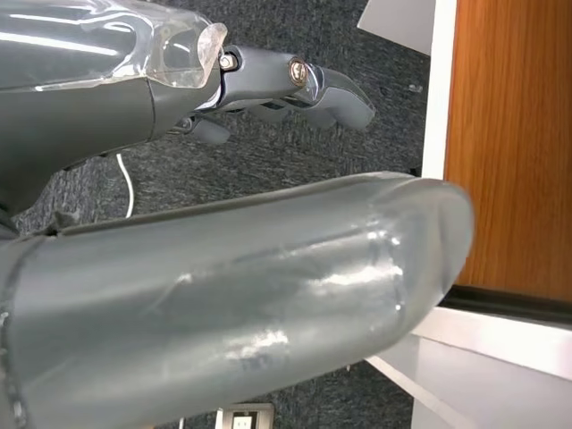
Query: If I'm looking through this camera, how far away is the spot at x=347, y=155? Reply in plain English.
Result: The spot at x=347, y=155 lies at roughly 96.9cm from the camera.
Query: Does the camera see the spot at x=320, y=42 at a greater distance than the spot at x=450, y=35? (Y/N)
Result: Y
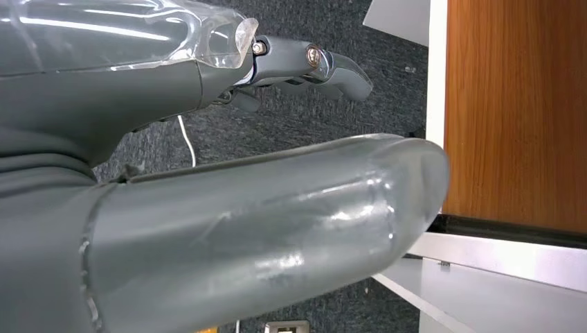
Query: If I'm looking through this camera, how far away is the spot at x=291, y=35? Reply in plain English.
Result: The spot at x=291, y=35 lies at roughly 92.2cm from the camera.
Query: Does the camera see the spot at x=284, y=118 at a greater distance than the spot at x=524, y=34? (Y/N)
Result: Y
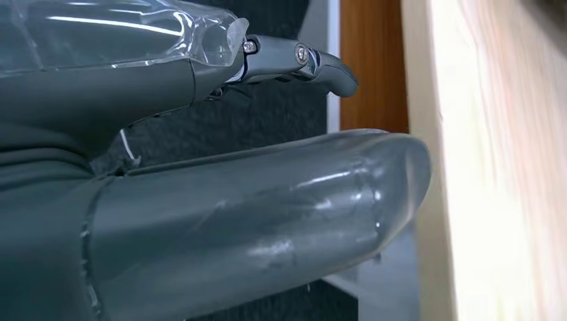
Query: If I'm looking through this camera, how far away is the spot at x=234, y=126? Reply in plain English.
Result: The spot at x=234, y=126 lies at roughly 92.8cm from the camera.
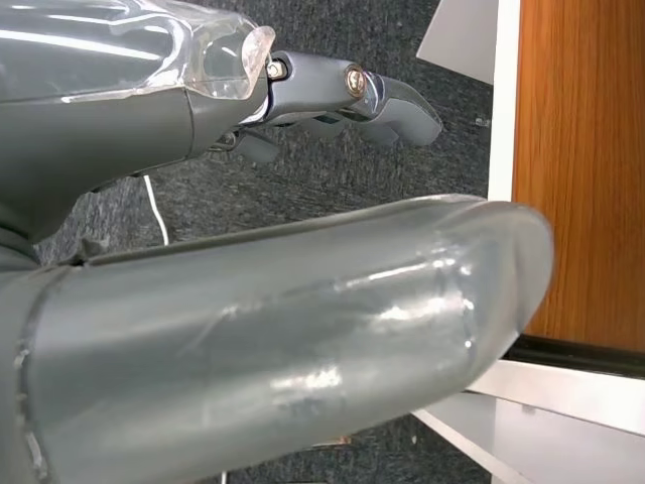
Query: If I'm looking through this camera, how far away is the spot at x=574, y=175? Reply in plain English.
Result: The spot at x=574, y=175 lies at roughly 22.1cm from the camera.
